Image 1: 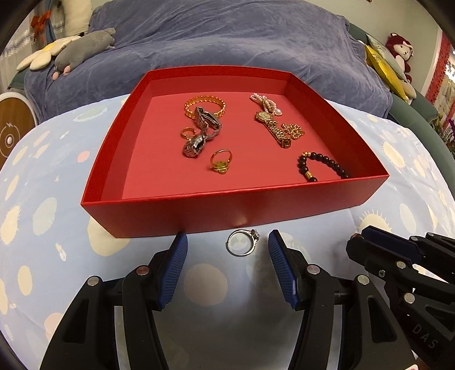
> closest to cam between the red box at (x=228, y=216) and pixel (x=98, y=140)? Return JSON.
{"value": "red box at (x=228, y=216)"}
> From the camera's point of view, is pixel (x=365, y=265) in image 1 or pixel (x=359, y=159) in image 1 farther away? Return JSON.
{"value": "pixel (x=359, y=159) in image 1"}
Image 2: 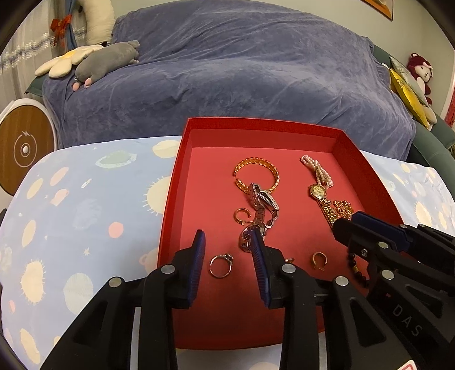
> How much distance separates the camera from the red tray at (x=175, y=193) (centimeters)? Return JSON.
{"value_cm": 15.6}
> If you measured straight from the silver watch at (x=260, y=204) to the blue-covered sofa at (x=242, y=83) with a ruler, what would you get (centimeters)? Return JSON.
{"value_cm": 59.1}
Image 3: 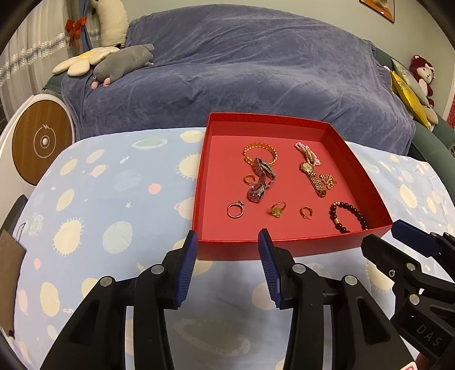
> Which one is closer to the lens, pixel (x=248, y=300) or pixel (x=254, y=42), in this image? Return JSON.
{"value": "pixel (x=248, y=300)"}
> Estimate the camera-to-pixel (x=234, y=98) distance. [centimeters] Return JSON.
{"value_cm": 71.2}
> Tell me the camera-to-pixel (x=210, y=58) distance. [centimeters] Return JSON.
{"value_cm": 88.6}
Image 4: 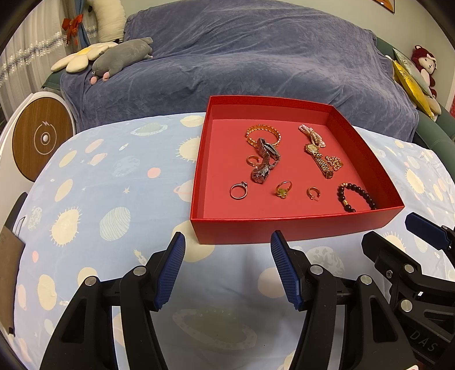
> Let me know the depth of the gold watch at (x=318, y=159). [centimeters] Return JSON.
{"value_cm": 24.6}
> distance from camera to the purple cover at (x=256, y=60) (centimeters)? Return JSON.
{"value_cm": 69.0}
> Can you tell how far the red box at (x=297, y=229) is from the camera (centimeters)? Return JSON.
{"value_cm": 14.9}
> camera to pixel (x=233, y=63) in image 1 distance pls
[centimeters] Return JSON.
{"value_cm": 60.8}
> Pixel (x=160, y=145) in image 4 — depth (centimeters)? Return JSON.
{"value_cm": 27.3}
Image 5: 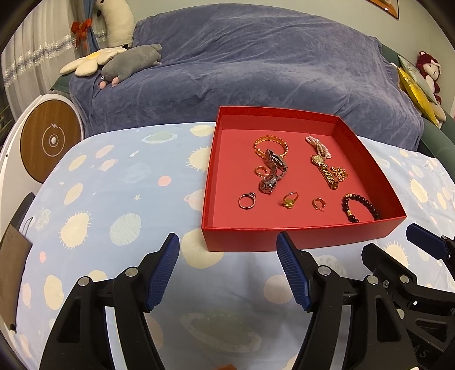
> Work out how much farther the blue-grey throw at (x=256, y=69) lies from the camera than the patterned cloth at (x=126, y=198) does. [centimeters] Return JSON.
{"value_cm": 49.1}
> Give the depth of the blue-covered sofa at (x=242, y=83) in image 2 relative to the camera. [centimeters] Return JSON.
{"value_cm": 60.8}
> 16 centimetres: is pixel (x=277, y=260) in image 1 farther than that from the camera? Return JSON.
{"value": false}
